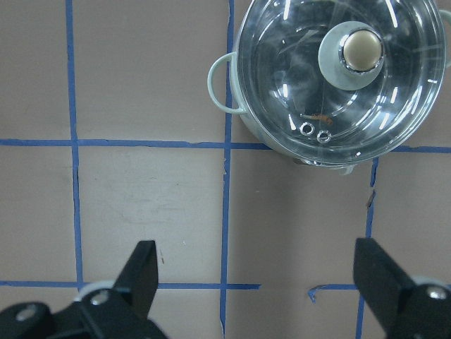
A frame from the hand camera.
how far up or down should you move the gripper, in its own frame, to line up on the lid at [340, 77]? Up: 92mm
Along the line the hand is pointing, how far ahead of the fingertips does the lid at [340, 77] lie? 205mm
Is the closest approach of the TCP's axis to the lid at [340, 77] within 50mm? No
